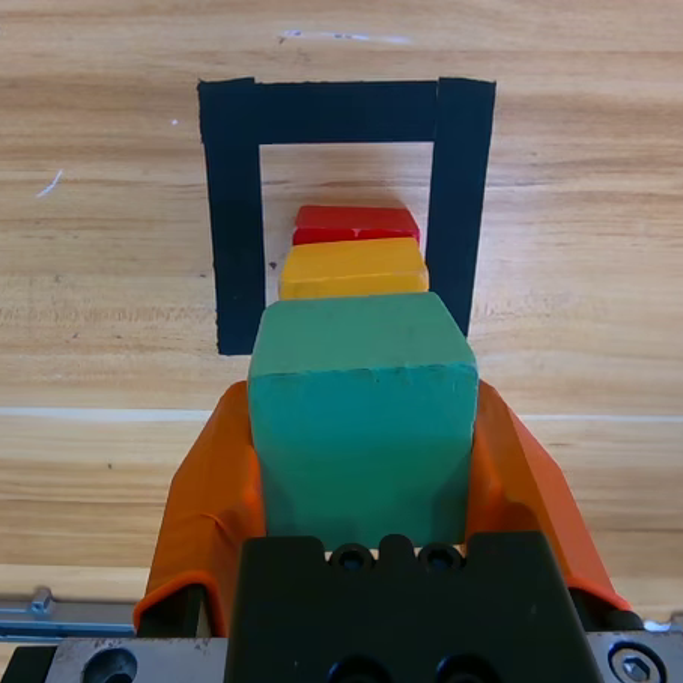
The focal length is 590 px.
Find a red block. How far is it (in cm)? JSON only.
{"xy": [355, 224], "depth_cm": 19.0}
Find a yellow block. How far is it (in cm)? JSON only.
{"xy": [352, 271], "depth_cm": 15.6}
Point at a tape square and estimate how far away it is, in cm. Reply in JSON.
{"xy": [238, 211], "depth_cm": 22.2}
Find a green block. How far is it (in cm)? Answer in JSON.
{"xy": [358, 405], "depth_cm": 11.1}
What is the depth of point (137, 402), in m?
0.258
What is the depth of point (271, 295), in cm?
23.6
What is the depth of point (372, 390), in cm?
11.0
